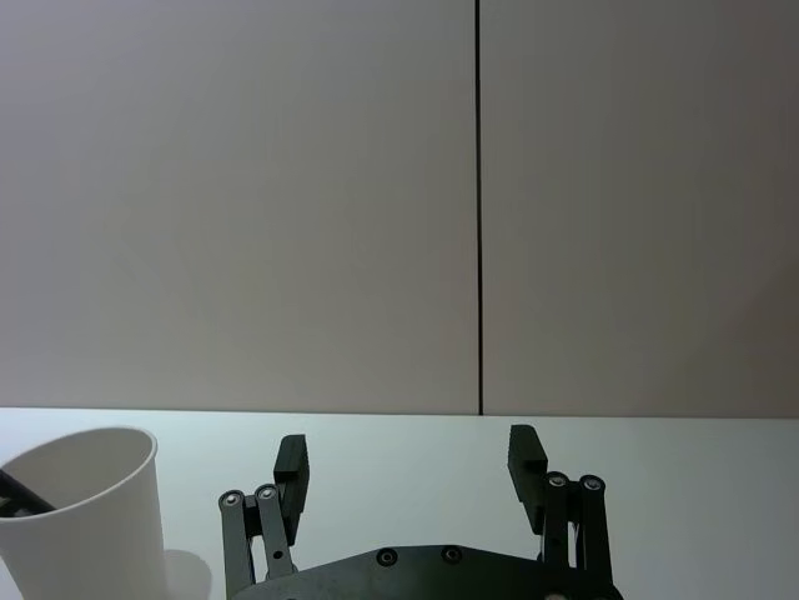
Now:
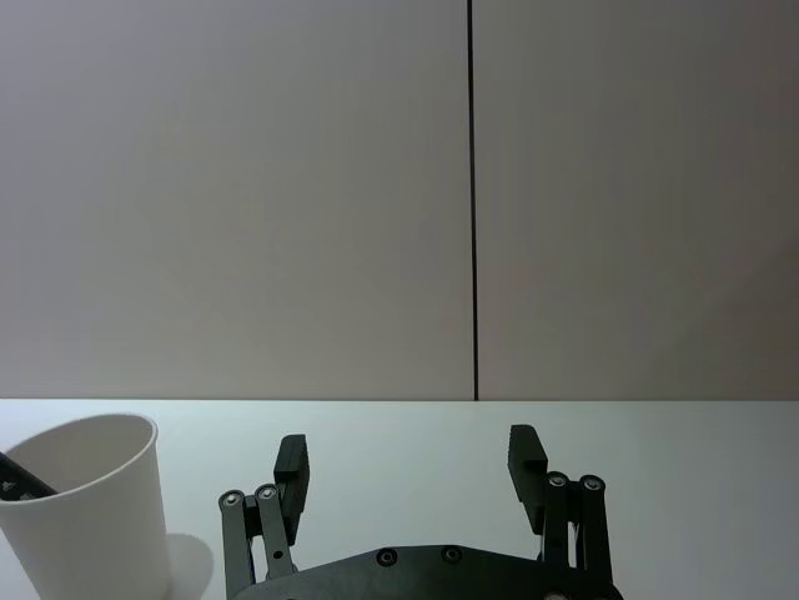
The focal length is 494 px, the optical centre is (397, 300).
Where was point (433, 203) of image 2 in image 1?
[437, 214]
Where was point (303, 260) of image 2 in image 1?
[306, 271]
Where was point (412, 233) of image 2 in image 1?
[416, 244]
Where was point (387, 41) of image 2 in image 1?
[391, 53]
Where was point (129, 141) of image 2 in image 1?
[132, 152]
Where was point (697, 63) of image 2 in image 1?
[701, 75]
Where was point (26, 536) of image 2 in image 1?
[21, 554]
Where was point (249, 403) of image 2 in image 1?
[249, 415]
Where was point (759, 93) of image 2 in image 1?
[764, 104]
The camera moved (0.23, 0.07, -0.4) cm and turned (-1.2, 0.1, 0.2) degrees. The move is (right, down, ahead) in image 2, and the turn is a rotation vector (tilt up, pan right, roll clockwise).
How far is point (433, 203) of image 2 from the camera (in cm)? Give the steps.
Match in image 1: (437, 214)
Lens distortion: small
Corrected for the turn = (437, 214) rotated by (1.2, -0.1, -0.2) degrees = (436, 203)
Parallax in x = 436 − 433 = 3 px, too small to triangulate
Estimated depth ≈ 45.8 cm
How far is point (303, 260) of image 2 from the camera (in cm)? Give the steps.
Match in image 1: (306, 271)
Lens distortion: small
Corrected for the turn = (306, 271) rotated by (1.2, -0.1, -0.2) degrees = (305, 261)
Parallax in x = 305 − 303 = 2 px, too small to triangulate
Estimated depth ≈ 49.4 cm
